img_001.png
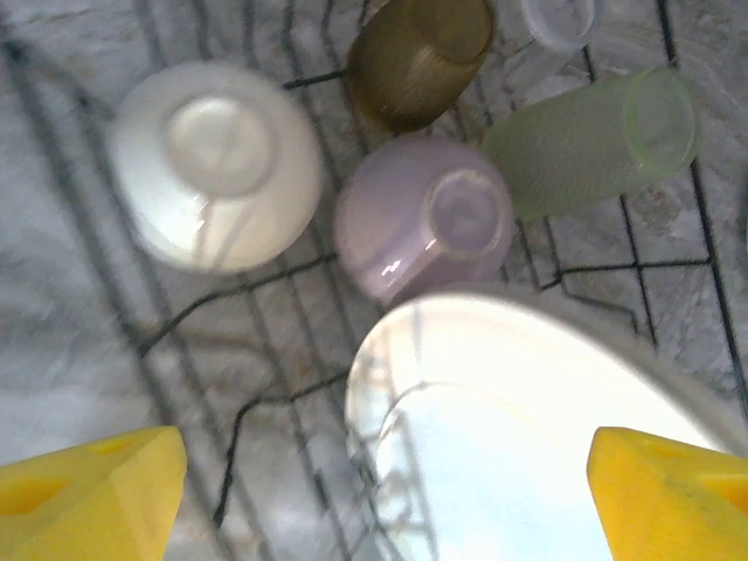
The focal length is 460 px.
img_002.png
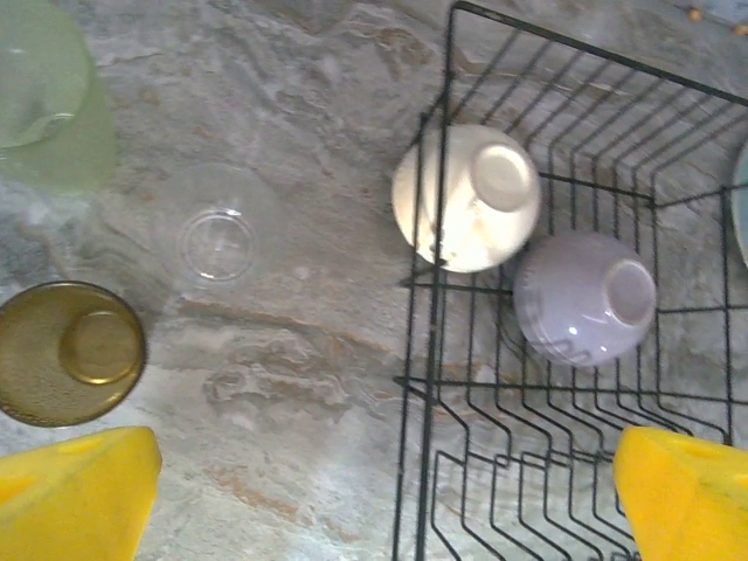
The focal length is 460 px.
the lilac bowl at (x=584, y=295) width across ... 103 millimetres.
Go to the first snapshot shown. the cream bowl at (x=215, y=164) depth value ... 210 millimetres.
